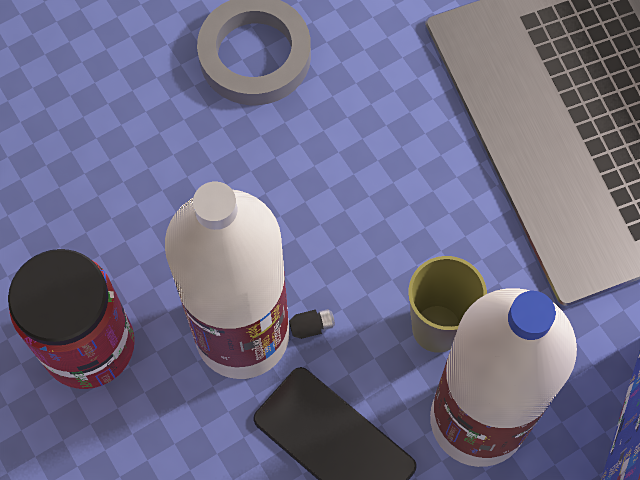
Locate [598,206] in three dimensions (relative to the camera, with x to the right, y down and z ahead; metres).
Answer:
(0.267, -0.032, 1.174)

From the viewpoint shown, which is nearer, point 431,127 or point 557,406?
point 557,406

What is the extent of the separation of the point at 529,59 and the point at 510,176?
13.2cm

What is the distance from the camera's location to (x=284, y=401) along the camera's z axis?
1109mm

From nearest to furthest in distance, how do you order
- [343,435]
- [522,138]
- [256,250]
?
[256,250], [343,435], [522,138]

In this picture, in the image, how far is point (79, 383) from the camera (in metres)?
1.098

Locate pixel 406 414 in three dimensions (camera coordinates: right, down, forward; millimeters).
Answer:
(78, 158, 1113)

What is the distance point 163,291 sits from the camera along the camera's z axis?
3.793 feet

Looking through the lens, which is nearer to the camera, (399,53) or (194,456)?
(194,456)

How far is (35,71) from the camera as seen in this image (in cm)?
124.3

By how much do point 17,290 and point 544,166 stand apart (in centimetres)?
51.4

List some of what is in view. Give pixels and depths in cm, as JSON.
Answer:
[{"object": "bottle", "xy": [230, 279], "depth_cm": 89.8}, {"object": "jar", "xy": [71, 318], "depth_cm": 99.4}]

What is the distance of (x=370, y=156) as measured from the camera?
1207 millimetres

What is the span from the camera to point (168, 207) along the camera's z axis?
3.896 feet

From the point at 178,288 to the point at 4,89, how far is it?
15.78 inches

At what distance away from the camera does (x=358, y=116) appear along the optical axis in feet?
4.013

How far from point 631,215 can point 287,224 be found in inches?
12.94

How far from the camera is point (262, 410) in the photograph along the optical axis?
1.106 m
